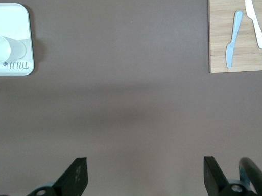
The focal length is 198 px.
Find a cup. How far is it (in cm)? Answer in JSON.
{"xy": [4, 48], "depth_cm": 61.1}
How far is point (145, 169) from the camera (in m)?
0.692
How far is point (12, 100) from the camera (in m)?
0.659
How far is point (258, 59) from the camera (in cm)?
61.6
